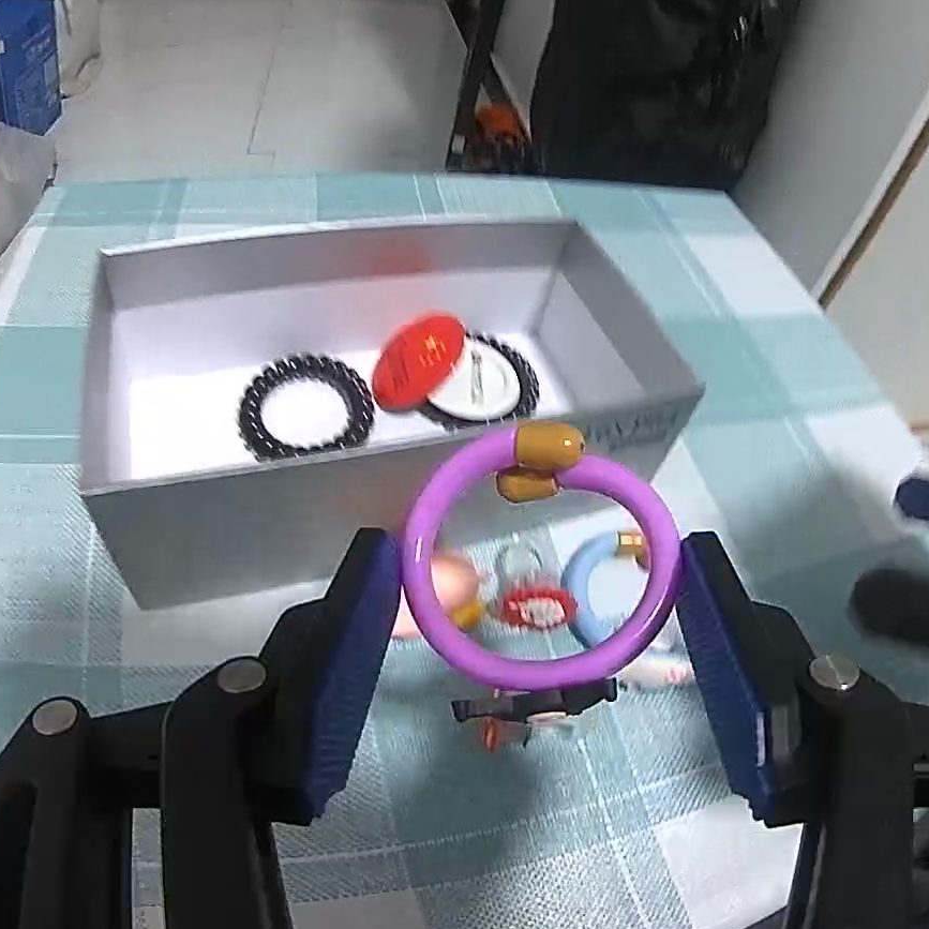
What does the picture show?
A gripper holds a purple ring above a checked tablecloth, near an open box with black coiled bands and red and white oval items inside, and other small items lie on the cloth.
ok so the red disc @ [420, 359] and the black bag @ [686, 0], which one is further away from the camera in this shot
The black bag is further away.
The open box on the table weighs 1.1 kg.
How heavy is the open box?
1.1 kg
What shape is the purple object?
A ring
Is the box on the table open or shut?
Open at the top
